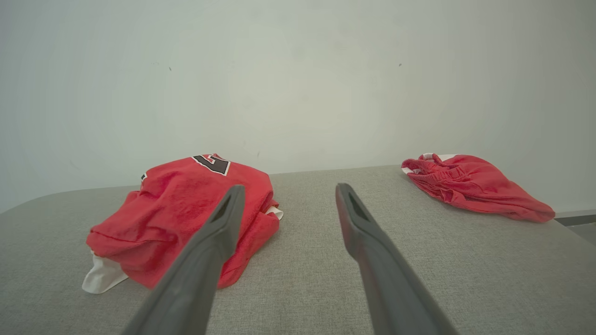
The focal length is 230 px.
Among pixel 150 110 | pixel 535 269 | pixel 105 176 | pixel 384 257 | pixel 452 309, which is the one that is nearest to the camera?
pixel 384 257

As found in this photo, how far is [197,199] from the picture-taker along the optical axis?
233 millimetres

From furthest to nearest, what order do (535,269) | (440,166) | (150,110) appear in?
(150,110)
(440,166)
(535,269)

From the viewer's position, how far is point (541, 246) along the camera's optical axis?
25.2 cm

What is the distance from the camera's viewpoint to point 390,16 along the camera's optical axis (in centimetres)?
51.4

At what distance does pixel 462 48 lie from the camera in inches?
21.09

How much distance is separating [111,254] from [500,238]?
422 mm

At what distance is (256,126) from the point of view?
619 millimetres

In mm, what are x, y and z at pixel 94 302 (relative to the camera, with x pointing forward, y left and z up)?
(229, 217, -125)

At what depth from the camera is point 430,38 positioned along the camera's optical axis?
53.0 centimetres

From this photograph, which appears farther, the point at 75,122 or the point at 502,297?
the point at 75,122

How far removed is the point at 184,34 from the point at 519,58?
83.3 centimetres

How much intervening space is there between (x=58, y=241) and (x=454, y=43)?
34.54 inches

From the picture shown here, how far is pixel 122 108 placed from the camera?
60.6 cm

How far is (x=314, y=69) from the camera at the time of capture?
0.561m

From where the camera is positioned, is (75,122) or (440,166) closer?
(440,166)

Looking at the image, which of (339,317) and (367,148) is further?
(367,148)

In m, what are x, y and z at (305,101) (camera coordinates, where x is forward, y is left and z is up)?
(0.591, -0.017, 0.217)

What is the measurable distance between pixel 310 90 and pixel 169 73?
14.26 inches

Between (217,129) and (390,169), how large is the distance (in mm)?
459

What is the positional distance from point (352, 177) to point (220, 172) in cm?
26.6

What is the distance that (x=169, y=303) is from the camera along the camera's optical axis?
58 millimetres

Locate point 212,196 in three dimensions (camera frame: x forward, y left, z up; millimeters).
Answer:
(244, 94, -13)
